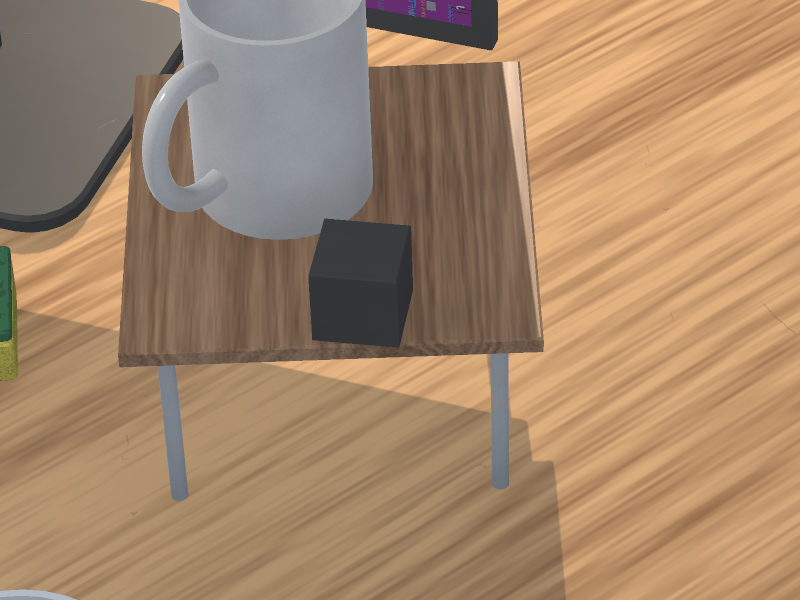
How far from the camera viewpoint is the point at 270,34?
1.29 meters

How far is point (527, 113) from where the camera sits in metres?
1.48

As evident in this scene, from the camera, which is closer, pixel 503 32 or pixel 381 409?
pixel 381 409

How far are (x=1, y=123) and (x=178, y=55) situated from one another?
0.09 meters

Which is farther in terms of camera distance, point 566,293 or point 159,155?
point 566,293

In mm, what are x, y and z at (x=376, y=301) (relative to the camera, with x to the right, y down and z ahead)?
(-9, 1, 1203)

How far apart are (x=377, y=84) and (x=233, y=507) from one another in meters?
0.19

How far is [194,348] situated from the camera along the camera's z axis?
1221mm

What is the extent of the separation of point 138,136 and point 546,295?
194mm

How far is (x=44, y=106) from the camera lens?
147.5 centimetres

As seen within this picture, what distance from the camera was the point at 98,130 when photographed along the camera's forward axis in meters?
1.46

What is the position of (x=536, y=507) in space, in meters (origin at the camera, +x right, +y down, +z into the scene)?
(0.055, 0.084, 1.285)

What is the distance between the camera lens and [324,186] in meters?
1.26

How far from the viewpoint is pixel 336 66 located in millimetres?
1223

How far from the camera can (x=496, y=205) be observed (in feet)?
4.20

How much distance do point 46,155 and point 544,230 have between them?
230mm
